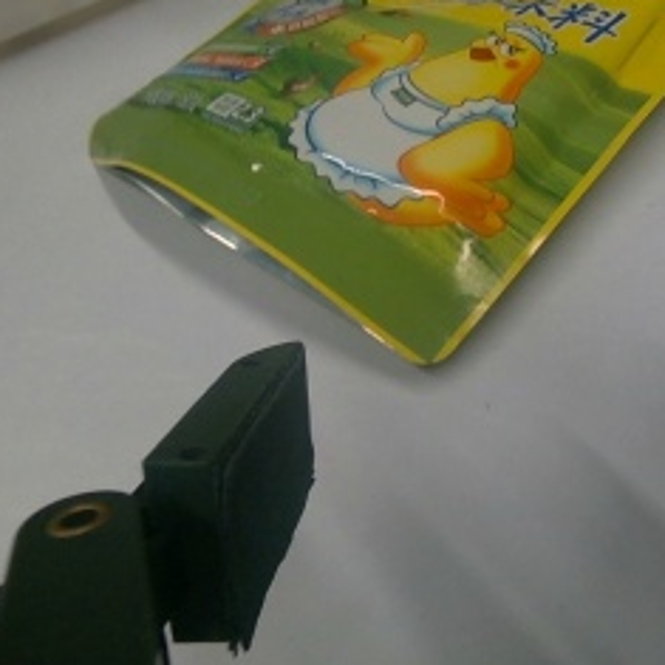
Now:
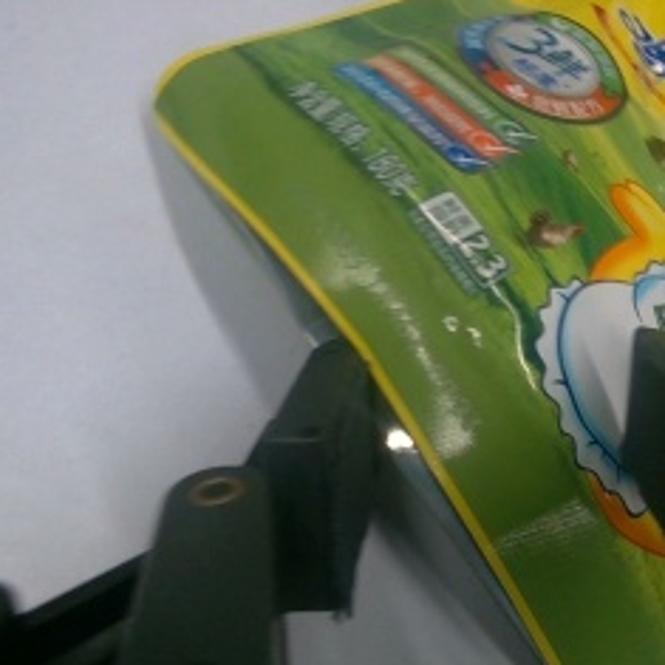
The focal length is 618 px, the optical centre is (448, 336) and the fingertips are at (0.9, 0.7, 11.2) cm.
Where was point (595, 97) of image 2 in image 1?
[338, 8]
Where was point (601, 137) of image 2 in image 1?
[340, 23]
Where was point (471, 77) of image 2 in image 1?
[246, 37]
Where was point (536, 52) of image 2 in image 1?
[296, 4]
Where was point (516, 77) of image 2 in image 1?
[278, 22]
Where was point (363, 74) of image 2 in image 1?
[180, 69]
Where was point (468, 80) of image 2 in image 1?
[244, 39]
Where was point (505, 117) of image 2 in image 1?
[267, 44]
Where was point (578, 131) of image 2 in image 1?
[322, 28]
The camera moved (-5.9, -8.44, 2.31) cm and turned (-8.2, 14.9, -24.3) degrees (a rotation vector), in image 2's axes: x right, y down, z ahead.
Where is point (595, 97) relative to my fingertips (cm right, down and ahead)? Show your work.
In image 1: (338, 8)
Lens distortion: small
Corrected for the turn = (338, 8) rotated by (8.2, -14.9, 24.3) degrees = (340, -193)
Parallax in y = -193 - 97 = -290 px
Pixels from centre = -193 - 336 = -529 px
Depth = (focal length · move down - pixels from centre · move ahead) / parallax = (618 · (-8.44) - (-529) · 2.31) / (-290) = (-5215.92 - (-1221.99)) / (-290) = -3993.93 / (-290) = 13.8 cm
Right of the camera = (x - centre x) · depth / focal length = (595 - 448) · 13.8 / 618 = 3.3 cm
Down from the camera = (y - centre y) · depth / focal length = (97 - 336) · 13.8 / 618 = -5.3 cm
Offset = (right, down, depth) - fingertips = (3.3, -5.3, 13.8) - (0.9, 0.7, 11.2) = (2.4, -6.0, 2.6) cm
Between the fingers? no
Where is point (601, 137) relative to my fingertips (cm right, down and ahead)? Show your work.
In image 1: (340, 23)
Lens distortion: small
Corrected for the turn = (340, 23) rotated by (8.2, -14.9, 24.3) degrees = (335, -174)
Parallax in y = -174 - 137 = -311 px
Pixels from centre = -174 - 336 = -510 px
Depth = (focal length · move down - pixels from centre · move ahead) / parallax = (618 · (-8.44) - (-510) · 2.31) / (-311) = (-5215.92 - (-1178.1)) / (-311) = -4037.82 / (-311) = 13.0 cm
Right of the camera = (x - centre x) · depth / focal length = (601 - 448) · 13.0 / 618 = 3.2 cm
Down from the camera = (y - centre y) · depth / focal length = (137 - 336) · 13.0 / 618 = -4.2 cm
Offset = (right, down, depth) - fingertips = (3.2, -4.2, 13.0) - (0.9, 0.7, 11.2) = (2.3, -4.9, 1.8) cm
Between the fingers? no
